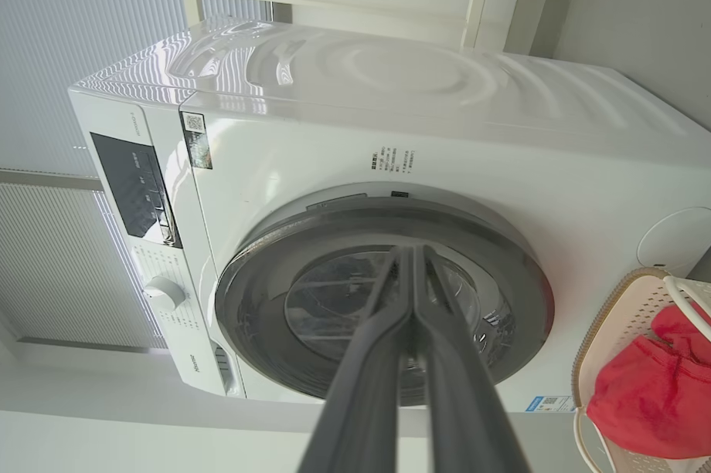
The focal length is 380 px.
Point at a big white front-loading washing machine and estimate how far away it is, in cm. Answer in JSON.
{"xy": [303, 147], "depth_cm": 41.9}
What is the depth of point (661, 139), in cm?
49.5
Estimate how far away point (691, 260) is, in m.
0.504
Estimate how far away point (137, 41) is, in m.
1.211
